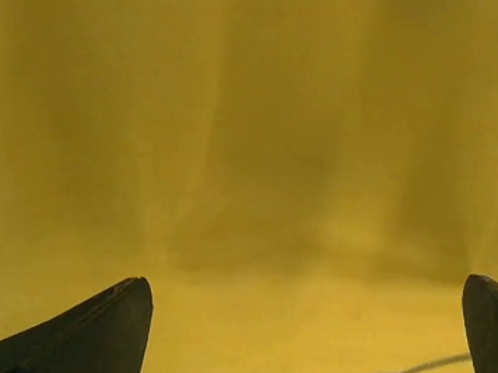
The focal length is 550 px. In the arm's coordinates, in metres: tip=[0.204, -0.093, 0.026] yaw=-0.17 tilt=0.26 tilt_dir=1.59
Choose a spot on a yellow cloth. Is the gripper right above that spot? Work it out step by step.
Yellow cloth: at (308, 105)
Spot straight below the gripper: (306, 264)
Offset right in the picture ~ 0.000 m
Offset up in the picture ~ 0.051 m
Picture right, in the arm's axes = (cos(yaw), sin(yaw)) = (cos(-0.17), sin(-0.17)) = (0.986, -0.169)
Picture up, in the arm's axes = (-sin(yaw), cos(yaw)) = (0.169, 0.986)
Move = offset right * picture right + offset up * picture up = 0.000 * (0.986, -0.169) + 0.051 * (0.169, 0.986) = (0.009, 0.050) m
Goal = tip + move = (0.204, -0.093) + (0.009, 0.050) = (0.213, -0.043) m
Length of the move = sqrt(0.009**2 + 0.050**2) = 0.051 m
Lined up (within 0.02 m)? 0.051 >= 0.02, so no
